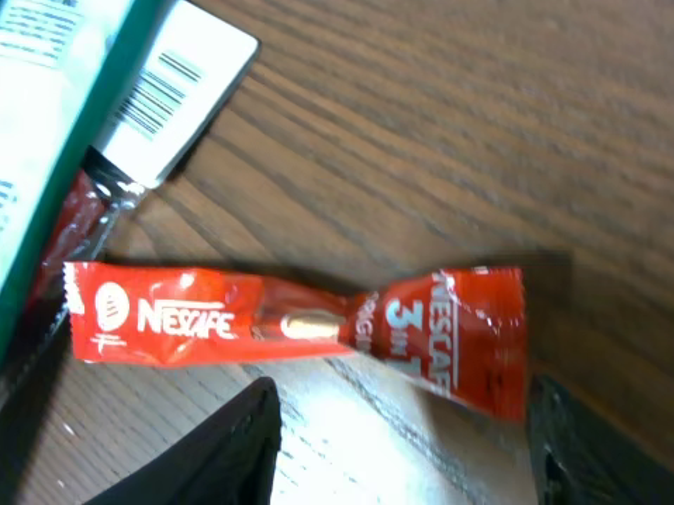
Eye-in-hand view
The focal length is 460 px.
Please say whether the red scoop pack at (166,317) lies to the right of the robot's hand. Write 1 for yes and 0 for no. 0
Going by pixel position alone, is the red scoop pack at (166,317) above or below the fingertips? above
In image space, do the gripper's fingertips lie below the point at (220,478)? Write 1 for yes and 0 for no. 0
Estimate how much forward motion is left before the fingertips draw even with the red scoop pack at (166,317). ~46 mm
